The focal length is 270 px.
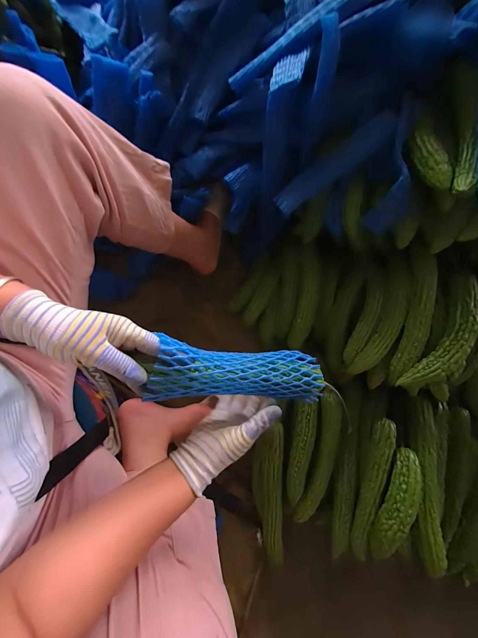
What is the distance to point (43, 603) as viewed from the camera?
227 mm

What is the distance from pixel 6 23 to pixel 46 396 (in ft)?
2.294

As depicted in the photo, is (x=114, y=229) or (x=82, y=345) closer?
(x=82, y=345)

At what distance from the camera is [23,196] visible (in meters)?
0.293

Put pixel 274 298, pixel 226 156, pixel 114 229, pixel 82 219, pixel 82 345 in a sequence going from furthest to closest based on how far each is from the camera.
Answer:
1. pixel 274 298
2. pixel 226 156
3. pixel 114 229
4. pixel 82 219
5. pixel 82 345

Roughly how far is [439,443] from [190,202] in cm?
70.4

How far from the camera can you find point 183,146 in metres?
0.577

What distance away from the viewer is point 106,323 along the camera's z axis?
27.1 cm

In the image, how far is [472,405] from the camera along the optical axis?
587 mm

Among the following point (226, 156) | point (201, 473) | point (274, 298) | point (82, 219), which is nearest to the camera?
point (201, 473)

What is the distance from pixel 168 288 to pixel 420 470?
2.050ft

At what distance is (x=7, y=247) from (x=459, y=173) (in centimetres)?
63.4

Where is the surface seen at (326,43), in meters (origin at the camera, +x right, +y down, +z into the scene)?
(0.124, -0.390, 0.379)

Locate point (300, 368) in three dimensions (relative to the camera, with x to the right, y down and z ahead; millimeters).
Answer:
(87, 69, 377)

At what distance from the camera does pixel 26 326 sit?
257mm

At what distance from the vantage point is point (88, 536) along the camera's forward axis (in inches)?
10.43

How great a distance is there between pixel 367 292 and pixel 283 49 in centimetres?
45.4

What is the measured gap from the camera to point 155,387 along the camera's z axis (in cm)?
29.7

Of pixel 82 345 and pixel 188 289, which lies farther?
pixel 188 289

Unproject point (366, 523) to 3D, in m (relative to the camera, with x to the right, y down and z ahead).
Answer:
(0.236, 0.381, 0.499)

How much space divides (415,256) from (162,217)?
1.531ft

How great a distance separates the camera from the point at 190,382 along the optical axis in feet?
1.023

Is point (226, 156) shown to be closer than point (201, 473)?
No
